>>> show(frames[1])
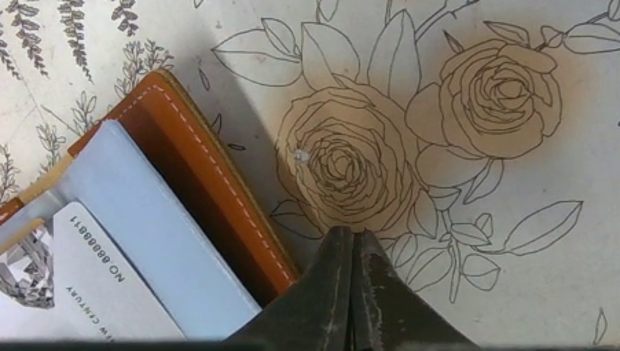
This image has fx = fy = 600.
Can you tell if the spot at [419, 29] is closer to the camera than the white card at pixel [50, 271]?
Yes.
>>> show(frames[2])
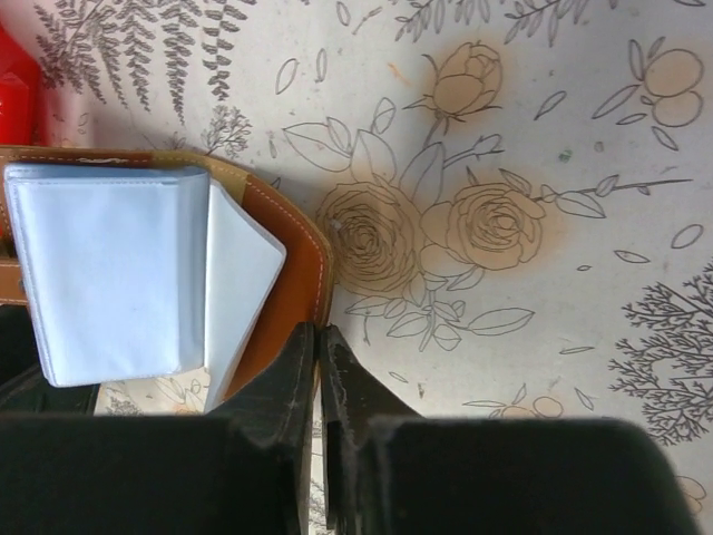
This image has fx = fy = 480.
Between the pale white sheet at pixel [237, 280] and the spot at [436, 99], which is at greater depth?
The pale white sheet at pixel [237, 280], I'd say.
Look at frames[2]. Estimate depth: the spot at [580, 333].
Around 0.14 m.
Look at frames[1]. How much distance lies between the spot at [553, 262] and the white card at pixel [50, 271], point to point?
Straight line: 0.14 m.
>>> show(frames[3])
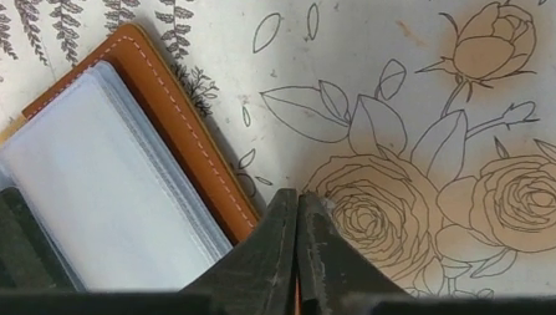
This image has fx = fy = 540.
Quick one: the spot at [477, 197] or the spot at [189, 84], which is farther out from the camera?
Probably the spot at [189, 84].
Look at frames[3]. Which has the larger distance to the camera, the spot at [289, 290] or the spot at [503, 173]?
Farther: the spot at [503, 173]
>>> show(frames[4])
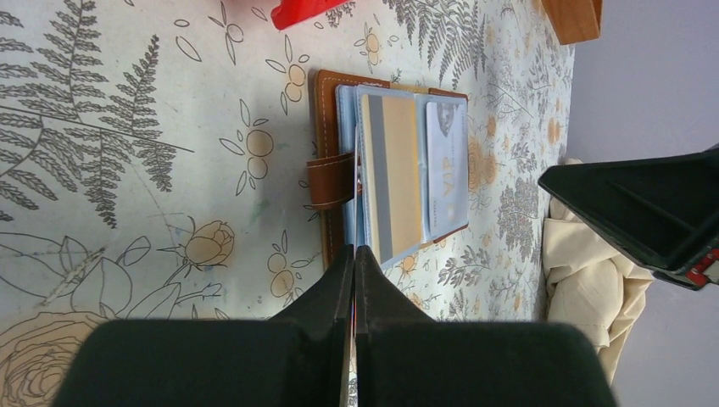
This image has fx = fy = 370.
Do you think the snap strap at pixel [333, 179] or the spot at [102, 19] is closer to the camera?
It's the spot at [102, 19].
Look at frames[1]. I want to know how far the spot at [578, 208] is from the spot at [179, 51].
About 0.11 m apart.
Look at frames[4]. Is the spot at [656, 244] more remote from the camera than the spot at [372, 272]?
Yes.
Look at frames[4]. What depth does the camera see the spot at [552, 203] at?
It's 0.53 m away.
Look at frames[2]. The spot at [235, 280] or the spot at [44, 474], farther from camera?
The spot at [235, 280], by depth.
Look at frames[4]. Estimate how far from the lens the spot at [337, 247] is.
0.18 m.
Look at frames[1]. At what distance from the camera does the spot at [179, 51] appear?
It's 0.16 m away.
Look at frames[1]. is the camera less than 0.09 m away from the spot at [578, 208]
No.
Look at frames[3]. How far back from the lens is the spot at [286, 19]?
Its depth is about 0.14 m.
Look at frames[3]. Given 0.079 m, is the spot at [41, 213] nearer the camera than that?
No.
